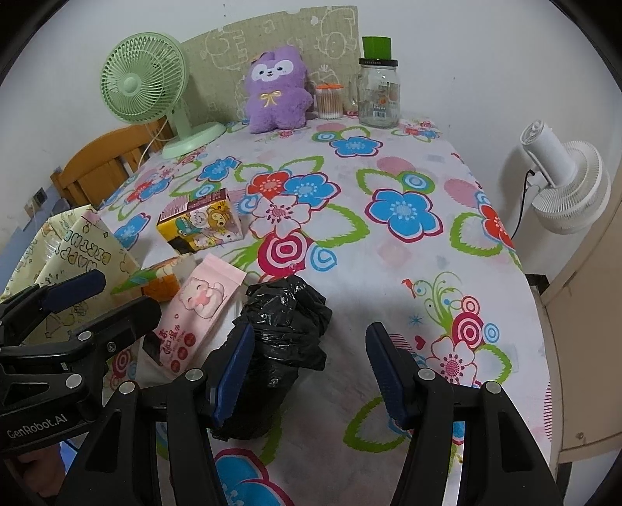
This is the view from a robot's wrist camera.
Prompt: which is nearer, pixel (170, 404) or pixel (341, 69)
Response: Pixel (170, 404)

Prompt: Which one is deeper in the image, pixel (450, 391) or pixel (468, 158)?
Response: Pixel (468, 158)

Prompt: What depth does the camera see pixel (135, 212) at? No need to be exact.
Response: 31 cm

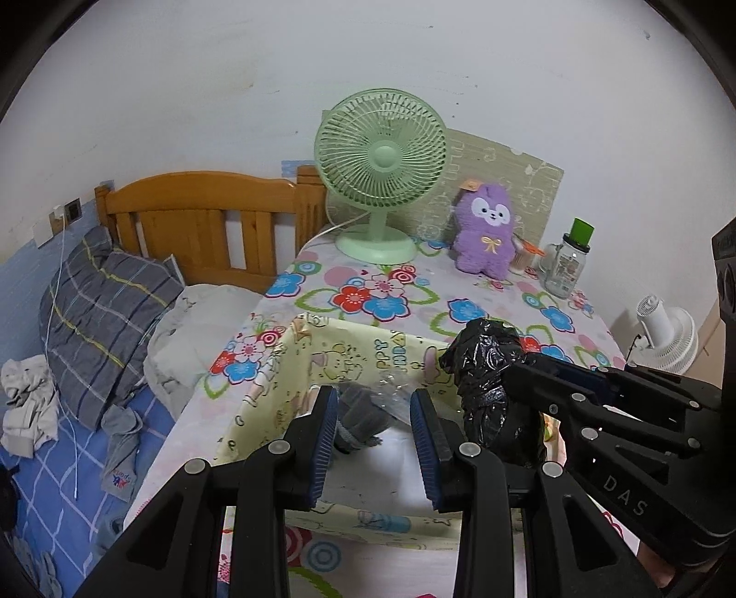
Prompt: which is nearer, pixel (223, 483) or pixel (471, 117)
Response: Pixel (223, 483)

Prompt: Which one is deeper in the image, pixel (463, 347) or pixel (208, 285)?
Response: Pixel (208, 285)

Prompt: What depth does the camera see pixel (542, 425) at? No need to be exact.
Response: 13 cm

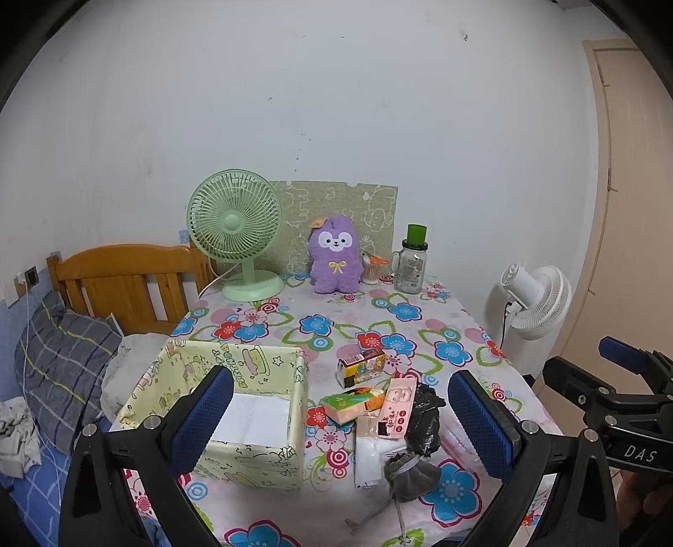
Prompt: which is nearer, pixel (388, 462) or pixel (161, 261)
Response: Pixel (388, 462)

Prompt: Which one is deeper in the image, pixel (398, 178) or pixel (206, 471)?
Response: Pixel (398, 178)

Prompt: What depth does the camera see pixel (298, 83) at? No need to be exact.
Response: 55 cm

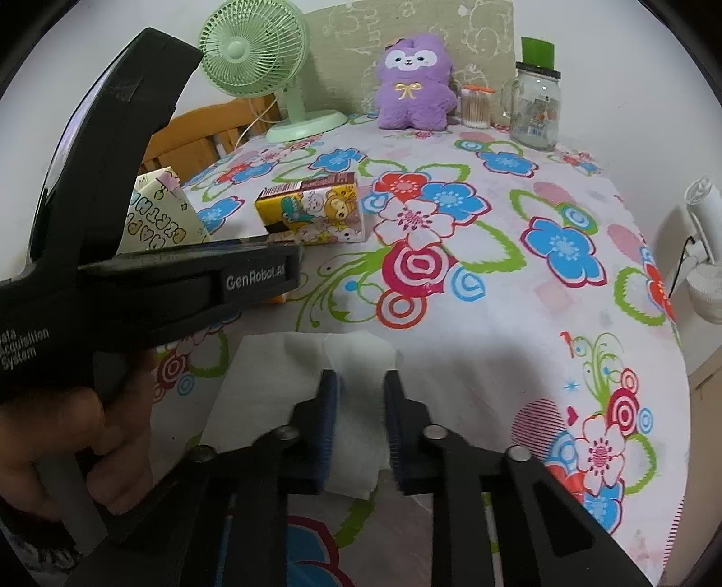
Prompt: which is nearer, pixel (495, 95) or pixel (157, 402)
Response: Pixel (157, 402)

Prompt: Which one is deeper in the image, pixel (271, 165) or pixel (256, 510)?
Response: Pixel (271, 165)

Prompt: What depth does the camera see pixel (312, 80) at? No need to be exact.
Response: 48 cm

